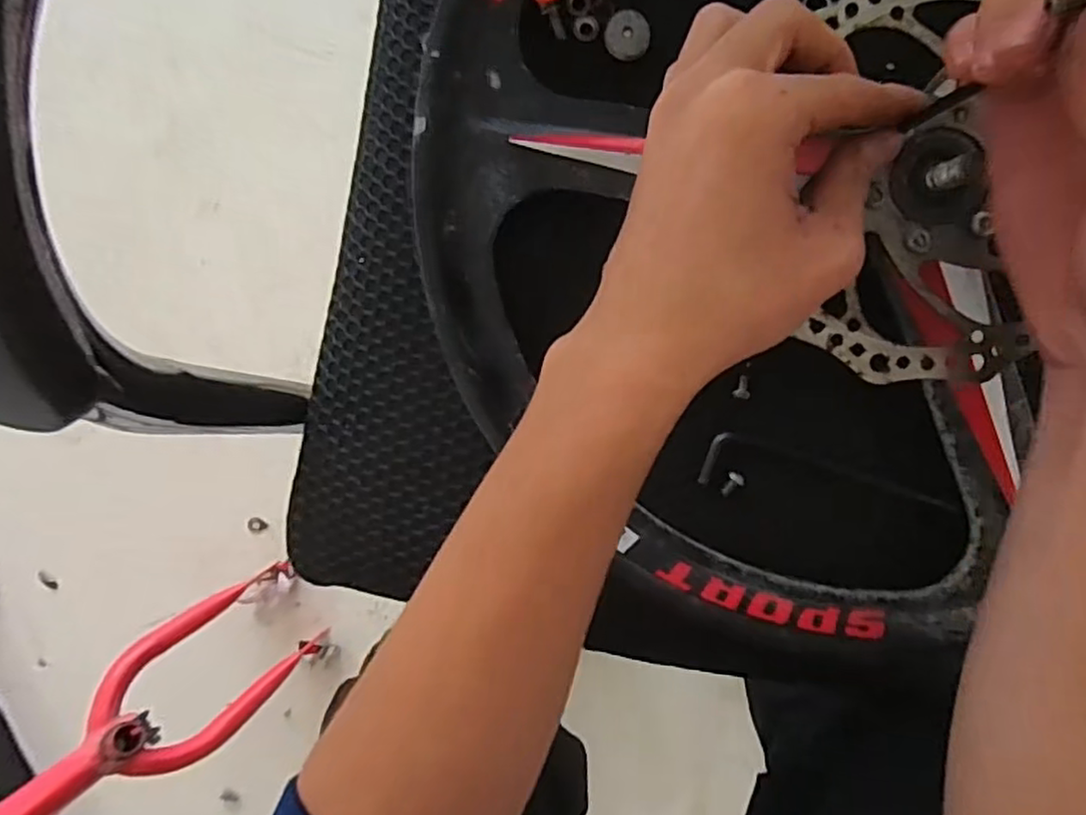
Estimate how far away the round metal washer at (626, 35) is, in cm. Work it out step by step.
Edge pixels: (626, 9), (626, 62)
Actual size ≈ 2.5 cm
Size in the image = 62 - 9 = 53 px
Focal length ≈ 680 px
Depth = focal length × actual size / size in the image = 680 × 2.5 / 53 = 32.1 cm
